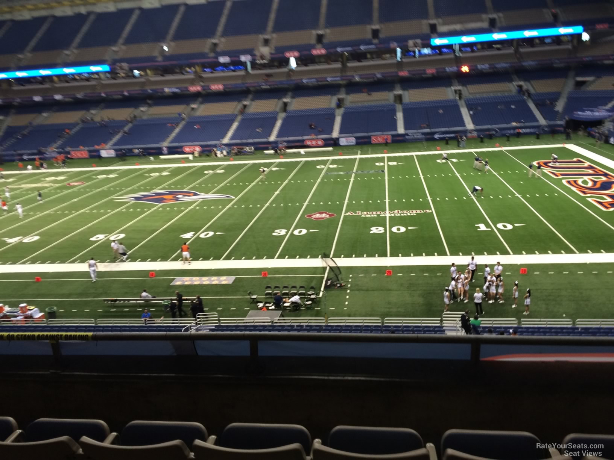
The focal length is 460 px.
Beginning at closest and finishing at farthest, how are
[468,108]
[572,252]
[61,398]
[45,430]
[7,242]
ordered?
1. [45,430]
2. [61,398]
3. [572,252]
4. [7,242]
5. [468,108]

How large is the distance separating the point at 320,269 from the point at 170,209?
14.0 meters

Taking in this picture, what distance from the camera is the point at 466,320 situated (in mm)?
12555

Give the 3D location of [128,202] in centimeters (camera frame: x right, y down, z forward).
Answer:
(-1234, -194, 3203)

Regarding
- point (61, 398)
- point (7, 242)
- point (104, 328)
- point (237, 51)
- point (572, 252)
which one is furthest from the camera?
point (237, 51)

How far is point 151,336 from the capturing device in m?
3.65

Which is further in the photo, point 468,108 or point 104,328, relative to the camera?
point 468,108

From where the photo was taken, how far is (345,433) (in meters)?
2.87

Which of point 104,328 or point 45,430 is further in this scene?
point 104,328

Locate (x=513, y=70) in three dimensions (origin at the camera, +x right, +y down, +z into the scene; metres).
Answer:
(25.12, -19.49, 56.41)

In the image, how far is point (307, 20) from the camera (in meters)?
64.6

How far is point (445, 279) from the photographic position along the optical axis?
17562 millimetres

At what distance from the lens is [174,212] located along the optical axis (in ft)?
94.6

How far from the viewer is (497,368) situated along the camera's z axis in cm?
341

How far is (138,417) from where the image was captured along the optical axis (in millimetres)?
3727

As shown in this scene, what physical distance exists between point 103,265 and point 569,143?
39.2 meters

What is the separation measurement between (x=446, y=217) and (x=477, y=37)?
39926mm

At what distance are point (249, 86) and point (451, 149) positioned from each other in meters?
28.6

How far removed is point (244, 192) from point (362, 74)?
32372 millimetres

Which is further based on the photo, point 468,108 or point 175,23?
point 175,23

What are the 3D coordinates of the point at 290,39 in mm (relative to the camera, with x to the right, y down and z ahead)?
(-2246, -25560, 62156)

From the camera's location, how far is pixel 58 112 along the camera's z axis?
207 ft

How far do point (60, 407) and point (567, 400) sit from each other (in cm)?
390
